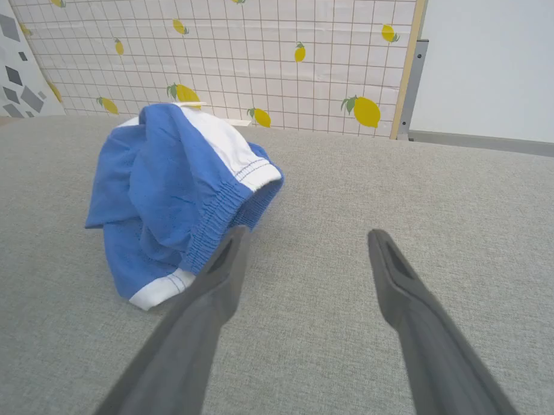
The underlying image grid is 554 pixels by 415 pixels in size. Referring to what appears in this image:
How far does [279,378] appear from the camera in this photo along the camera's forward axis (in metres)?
0.183

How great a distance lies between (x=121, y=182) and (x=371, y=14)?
740 mm

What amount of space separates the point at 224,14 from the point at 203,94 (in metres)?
0.248

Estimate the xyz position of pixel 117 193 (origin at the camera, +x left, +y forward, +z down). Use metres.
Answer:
(0.110, 0.215, -0.009)

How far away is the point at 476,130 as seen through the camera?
37.08 inches

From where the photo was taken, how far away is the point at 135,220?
220 millimetres

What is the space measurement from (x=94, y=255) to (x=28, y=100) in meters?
1.310

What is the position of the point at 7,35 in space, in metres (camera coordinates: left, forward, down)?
(0.908, 1.021, -0.581)

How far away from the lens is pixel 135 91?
3.360 feet

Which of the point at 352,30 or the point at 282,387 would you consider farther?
the point at 352,30

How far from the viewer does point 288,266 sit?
240 millimetres

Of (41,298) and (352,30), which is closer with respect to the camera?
(41,298)

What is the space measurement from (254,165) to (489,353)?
0.194 metres

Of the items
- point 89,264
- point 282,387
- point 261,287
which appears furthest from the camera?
point 89,264

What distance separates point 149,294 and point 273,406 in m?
0.109

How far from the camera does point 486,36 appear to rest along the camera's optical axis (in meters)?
0.782

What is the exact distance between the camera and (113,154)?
220 mm

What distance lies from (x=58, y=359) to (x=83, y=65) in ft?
3.647

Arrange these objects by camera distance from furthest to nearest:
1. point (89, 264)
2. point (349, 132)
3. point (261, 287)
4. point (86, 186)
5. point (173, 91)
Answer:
point (173, 91) > point (349, 132) > point (86, 186) > point (89, 264) > point (261, 287)

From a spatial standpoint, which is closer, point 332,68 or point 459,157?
point 459,157

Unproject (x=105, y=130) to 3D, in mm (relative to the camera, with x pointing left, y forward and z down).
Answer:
(258, 467, -117)

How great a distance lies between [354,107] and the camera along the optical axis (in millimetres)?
848

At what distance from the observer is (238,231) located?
0.103 meters
